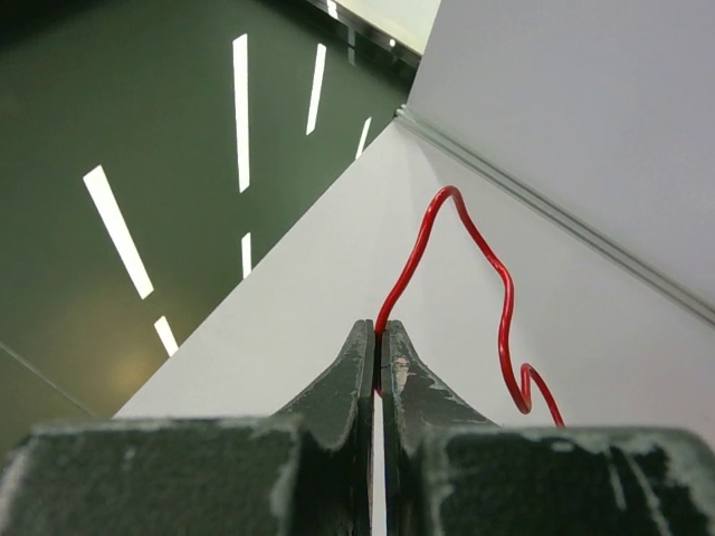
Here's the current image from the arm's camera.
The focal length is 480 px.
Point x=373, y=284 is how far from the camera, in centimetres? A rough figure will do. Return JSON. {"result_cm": 88}
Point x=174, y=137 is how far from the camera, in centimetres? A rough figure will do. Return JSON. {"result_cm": 115}
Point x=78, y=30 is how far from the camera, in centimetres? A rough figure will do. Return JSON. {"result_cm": 121}
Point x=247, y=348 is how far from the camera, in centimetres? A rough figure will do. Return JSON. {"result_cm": 79}
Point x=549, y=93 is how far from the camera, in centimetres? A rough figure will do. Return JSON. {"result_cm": 85}
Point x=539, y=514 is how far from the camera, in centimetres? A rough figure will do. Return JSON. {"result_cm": 3}
